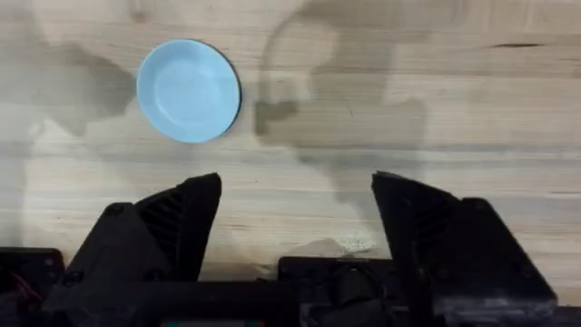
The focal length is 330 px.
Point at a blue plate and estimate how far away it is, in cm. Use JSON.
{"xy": [189, 91], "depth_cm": 37.4}
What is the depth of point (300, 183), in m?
0.41
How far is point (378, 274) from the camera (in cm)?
44.0
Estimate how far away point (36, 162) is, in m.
0.41
